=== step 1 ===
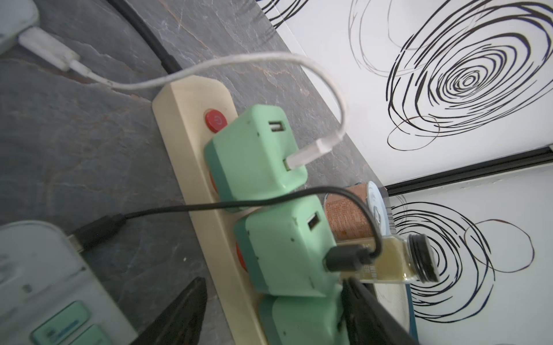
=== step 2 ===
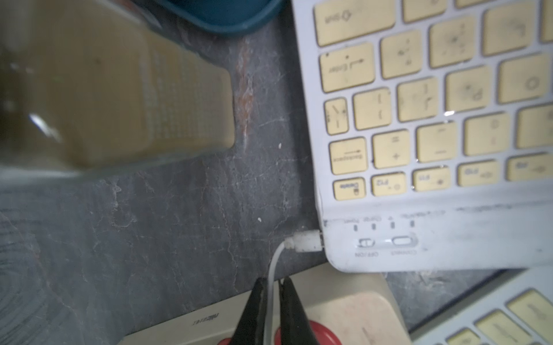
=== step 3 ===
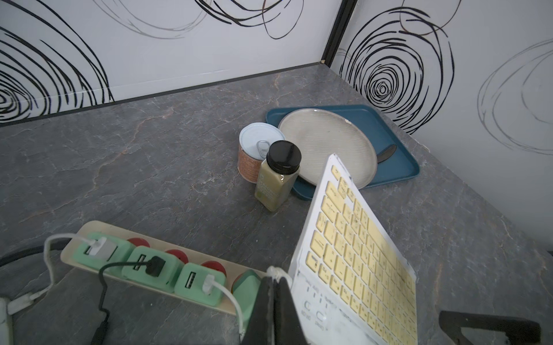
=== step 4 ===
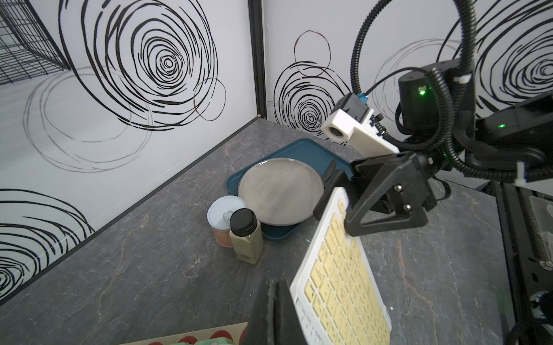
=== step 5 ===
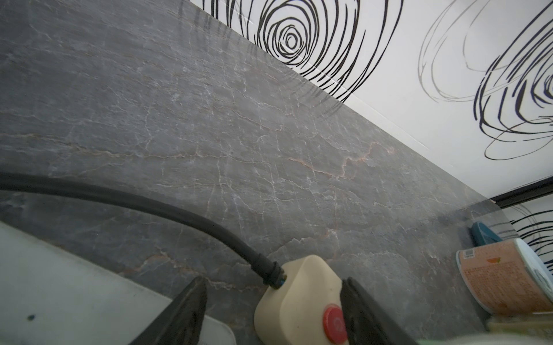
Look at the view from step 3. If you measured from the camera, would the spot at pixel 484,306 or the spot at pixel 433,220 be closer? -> For the spot at pixel 484,306 versus the spot at pixel 433,220, closer to the camera is the spot at pixel 484,306.
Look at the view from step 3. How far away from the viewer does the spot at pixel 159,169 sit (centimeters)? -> From the lens, the spot at pixel 159,169 is about 31.0 centimetres away.
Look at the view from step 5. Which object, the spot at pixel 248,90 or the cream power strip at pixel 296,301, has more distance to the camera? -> Of the spot at pixel 248,90 and the cream power strip at pixel 296,301, the one sitting further away is the spot at pixel 248,90.
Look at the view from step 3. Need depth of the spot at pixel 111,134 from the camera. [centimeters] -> The range from the camera to the spot at pixel 111,134 is 32.8 centimetres.
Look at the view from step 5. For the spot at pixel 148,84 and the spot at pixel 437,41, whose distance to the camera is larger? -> In terms of distance to the camera, between the spot at pixel 148,84 and the spot at pixel 437,41 the larger belongs to the spot at pixel 437,41.
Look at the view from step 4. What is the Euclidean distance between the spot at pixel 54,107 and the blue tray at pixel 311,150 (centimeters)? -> The blue tray at pixel 311,150 lies at a distance from the spot at pixel 54,107 of about 56.1 centimetres.
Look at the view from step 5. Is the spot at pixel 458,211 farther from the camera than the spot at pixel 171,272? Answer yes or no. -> yes
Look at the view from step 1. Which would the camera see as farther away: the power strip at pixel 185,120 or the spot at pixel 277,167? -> Of the power strip at pixel 185,120 and the spot at pixel 277,167, the one sitting further away is the power strip at pixel 185,120.
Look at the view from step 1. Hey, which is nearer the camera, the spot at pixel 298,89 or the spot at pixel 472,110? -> Of the spot at pixel 472,110 and the spot at pixel 298,89, the one nearer the lens is the spot at pixel 298,89.
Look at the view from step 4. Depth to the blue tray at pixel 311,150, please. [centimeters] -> The blue tray at pixel 311,150 is at a depth of 59.2 centimetres.
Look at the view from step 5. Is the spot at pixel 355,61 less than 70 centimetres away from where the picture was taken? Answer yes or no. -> yes
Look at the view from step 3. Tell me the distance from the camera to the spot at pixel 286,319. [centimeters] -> In camera coordinates, the spot at pixel 286,319 has a depth of 6.6 centimetres.
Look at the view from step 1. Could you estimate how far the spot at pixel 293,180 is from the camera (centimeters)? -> The z-distance from the camera to the spot at pixel 293,180 is 8.9 centimetres.
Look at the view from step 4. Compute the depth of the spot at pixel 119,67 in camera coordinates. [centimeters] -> From where the picture was taken, the spot at pixel 119,67 is about 39.0 centimetres away.
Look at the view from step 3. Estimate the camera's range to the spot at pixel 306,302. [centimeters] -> Along the camera's viewing axis, the spot at pixel 306,302 is 12.8 centimetres out.
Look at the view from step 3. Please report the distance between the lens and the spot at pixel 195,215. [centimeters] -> The range from the camera to the spot at pixel 195,215 is 28.1 centimetres.
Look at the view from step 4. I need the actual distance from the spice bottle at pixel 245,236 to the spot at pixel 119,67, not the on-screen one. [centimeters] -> A straight line from the spice bottle at pixel 245,236 to the spot at pixel 119,67 would be 40.7 centimetres long.
